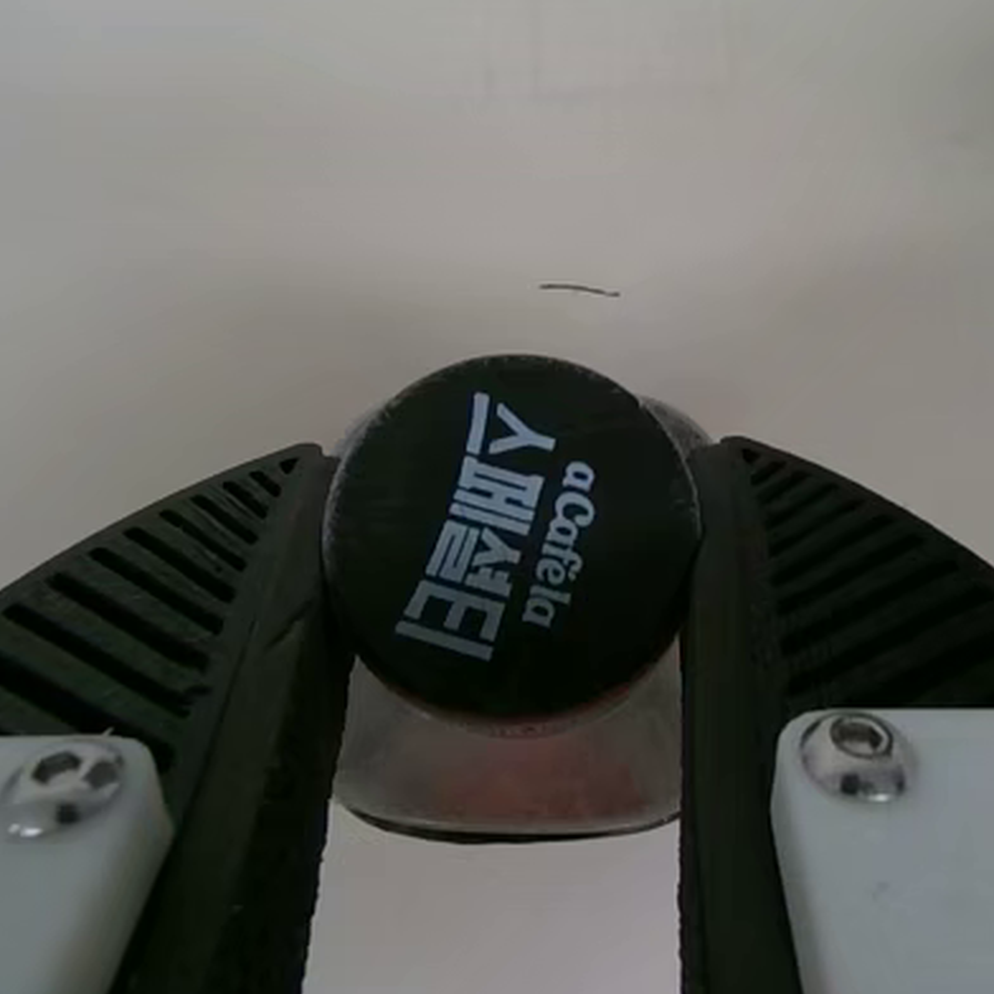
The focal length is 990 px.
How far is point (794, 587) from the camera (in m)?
0.096
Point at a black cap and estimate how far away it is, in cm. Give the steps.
Location: (513, 526)
Edge pixels: (325, 537), (698, 537)
Apparent size = 698 - 325 = 373 px
Physical size ≈ 4.0 cm
Distance from the camera = focal length · physical size / apparent size = 990 · 4.0 / 373 = 10.6 cm
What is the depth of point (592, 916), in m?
0.236
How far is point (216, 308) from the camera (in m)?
0.283
